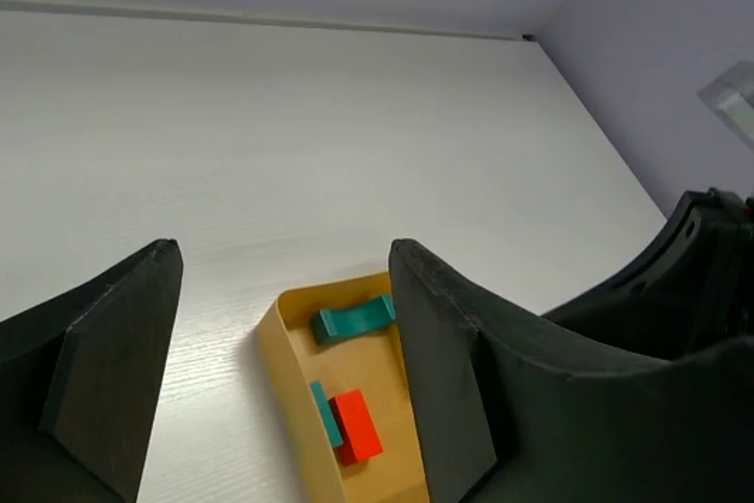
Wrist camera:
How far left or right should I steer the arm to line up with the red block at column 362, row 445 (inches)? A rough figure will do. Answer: 2 in right
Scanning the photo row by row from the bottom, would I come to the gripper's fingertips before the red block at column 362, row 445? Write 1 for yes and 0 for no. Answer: 0
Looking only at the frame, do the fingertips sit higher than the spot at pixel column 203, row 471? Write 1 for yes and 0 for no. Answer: 1
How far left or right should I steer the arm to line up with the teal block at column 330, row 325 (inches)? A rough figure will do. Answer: 1 in right
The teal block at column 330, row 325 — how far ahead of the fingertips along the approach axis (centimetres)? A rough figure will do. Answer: ~12 cm
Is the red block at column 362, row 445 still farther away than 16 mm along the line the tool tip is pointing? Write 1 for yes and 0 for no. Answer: 1
